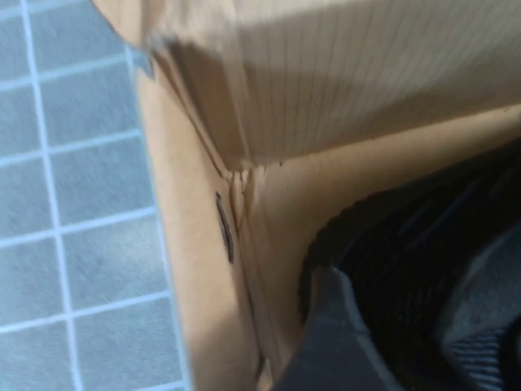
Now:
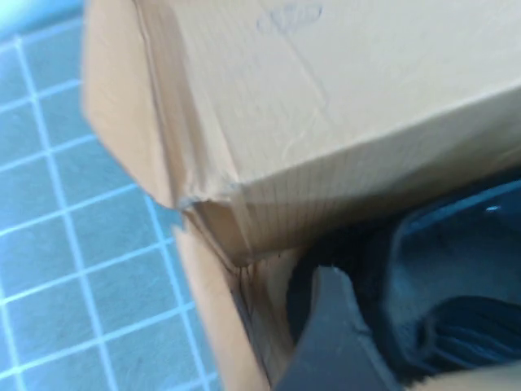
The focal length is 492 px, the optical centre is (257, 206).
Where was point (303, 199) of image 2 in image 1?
[320, 76]
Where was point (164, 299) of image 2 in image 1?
[137, 195]
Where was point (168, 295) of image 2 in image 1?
[142, 191]
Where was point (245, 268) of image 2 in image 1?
[239, 173]
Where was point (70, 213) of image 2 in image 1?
[40, 83]
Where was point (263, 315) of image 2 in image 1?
[249, 229]
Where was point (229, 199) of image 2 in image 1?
[221, 46]
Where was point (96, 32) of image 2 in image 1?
out of view
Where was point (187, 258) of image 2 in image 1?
[149, 112]
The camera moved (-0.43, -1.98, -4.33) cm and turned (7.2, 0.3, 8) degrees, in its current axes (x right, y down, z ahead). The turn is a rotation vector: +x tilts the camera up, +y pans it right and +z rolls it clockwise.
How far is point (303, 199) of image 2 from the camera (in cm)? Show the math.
Same point in image 1: (320, 76)
Lens distortion: small
Corrected for the turn = (320, 76) rotated by (-7.2, -0.3, -8) degrees = (302, 133)
Shift in y = 133 - 199 = -66 px
Pixels from centre = 133 - 206 = -73 px
Depth = (focal length * move down - pixels from centre * move ahead) / shift = (492 * (-1.98) - (-73) * (-4.33)) / (-66) = (-974.16 - 316.09) / (-66) = -1290.25 / (-66) = 19.5 cm
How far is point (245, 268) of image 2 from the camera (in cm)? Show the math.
Same point in image 1: (239, 173)
Lens distortion: small
Corrected for the turn = (239, 173) rotated by (-7.2, -0.3, -8) degrees = (236, 238)
Shift in y = 238 - 268 = -30 px
Pixels from centre = 238 - 206 = 32 px
Depth = (focal length * move down - pixels from centre * move ahead) / shift = (492 * (-1.98) - 32 * (-4.33)) / (-30) = (-974.16 - (-138.56)) / (-30) = -835.6 / (-30) = 27.9 cm
